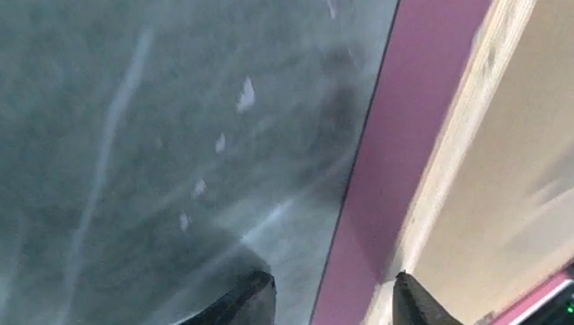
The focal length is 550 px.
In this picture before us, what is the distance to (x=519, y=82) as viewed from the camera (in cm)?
14.9

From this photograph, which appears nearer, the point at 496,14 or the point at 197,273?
the point at 496,14

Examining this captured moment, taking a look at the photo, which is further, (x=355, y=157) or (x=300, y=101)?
(x=355, y=157)

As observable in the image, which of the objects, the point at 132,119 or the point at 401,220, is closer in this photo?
the point at 132,119

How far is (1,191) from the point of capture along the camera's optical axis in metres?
0.086

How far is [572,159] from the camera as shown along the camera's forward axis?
227mm

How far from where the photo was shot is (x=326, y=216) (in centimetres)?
14.9

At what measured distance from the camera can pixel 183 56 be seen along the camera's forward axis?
0.296 feet

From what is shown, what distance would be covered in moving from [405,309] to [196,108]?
2.50 inches

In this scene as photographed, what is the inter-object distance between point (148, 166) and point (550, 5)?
0.337 ft

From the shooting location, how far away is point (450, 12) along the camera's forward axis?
0.102m

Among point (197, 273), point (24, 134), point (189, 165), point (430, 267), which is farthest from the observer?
point (430, 267)

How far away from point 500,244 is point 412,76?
0.156m

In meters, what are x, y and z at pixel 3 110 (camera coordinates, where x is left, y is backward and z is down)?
(0.038, -0.079, -0.007)

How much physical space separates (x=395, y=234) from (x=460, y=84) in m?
0.046

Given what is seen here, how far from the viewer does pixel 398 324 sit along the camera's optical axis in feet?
0.438

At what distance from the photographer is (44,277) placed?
10.2 centimetres

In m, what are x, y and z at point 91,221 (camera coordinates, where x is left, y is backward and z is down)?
(0.034, -0.100, 0.011)

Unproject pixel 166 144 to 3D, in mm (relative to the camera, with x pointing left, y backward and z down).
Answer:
(21, -99, -3)

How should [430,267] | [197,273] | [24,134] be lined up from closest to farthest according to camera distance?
[24,134]
[197,273]
[430,267]

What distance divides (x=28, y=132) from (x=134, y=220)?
2.9 centimetres

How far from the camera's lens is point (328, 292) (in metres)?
0.171

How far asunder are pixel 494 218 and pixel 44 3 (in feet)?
0.605
